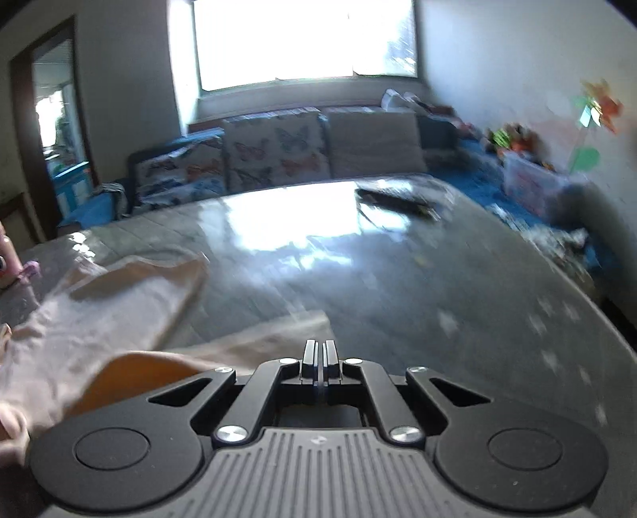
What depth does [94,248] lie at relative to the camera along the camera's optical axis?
470 millimetres

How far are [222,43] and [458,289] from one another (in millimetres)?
2840

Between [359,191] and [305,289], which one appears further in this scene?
[359,191]

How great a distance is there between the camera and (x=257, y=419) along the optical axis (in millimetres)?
62

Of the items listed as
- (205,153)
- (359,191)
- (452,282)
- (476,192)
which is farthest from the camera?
(205,153)

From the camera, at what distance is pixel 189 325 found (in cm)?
28.1

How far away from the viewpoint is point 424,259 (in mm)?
348

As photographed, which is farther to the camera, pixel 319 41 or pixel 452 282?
pixel 319 41

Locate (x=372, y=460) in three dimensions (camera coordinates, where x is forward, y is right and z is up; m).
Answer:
(0.048, 0.010, -0.035)

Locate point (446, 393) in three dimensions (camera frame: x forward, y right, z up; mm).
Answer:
(76, 37, -34)

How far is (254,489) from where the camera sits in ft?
0.130

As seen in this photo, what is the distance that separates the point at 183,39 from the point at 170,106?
0.708 metres

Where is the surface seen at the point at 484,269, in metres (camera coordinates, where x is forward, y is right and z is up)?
(0.323, 0.203, 0.009)

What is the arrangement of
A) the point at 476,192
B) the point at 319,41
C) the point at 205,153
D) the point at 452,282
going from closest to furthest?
the point at 452,282 → the point at 476,192 → the point at 205,153 → the point at 319,41

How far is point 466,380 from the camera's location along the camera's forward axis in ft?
0.666

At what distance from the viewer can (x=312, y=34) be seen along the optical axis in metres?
2.001

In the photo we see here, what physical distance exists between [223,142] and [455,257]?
65.99 inches

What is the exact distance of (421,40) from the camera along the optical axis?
2.000 meters

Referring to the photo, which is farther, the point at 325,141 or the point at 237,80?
the point at 237,80

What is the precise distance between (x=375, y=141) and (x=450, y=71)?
1107 millimetres

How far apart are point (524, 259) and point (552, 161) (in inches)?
55.26

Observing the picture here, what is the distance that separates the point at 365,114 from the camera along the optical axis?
1630 millimetres

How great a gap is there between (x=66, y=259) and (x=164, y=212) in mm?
246
